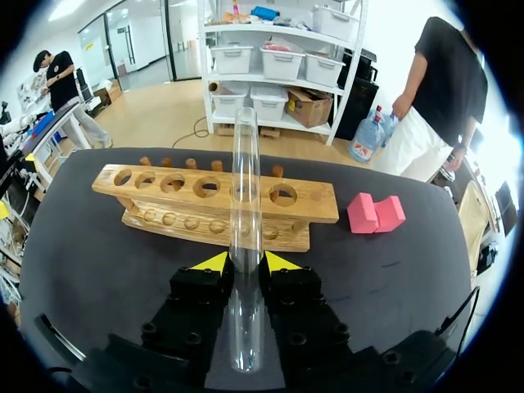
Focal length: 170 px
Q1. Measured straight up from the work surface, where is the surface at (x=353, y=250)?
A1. Its height is 0.0 inches.

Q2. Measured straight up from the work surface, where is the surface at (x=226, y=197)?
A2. Its height is 3.4 inches.

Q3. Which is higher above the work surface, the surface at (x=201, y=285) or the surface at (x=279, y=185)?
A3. The surface at (x=201, y=285) is higher.

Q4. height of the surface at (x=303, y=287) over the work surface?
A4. Its height is 4.4 inches.

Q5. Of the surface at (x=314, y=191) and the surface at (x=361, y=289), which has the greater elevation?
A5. It's the surface at (x=314, y=191).

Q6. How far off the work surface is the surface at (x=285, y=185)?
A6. It's 3.3 inches up.

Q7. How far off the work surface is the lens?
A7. It's 7.5 inches up.

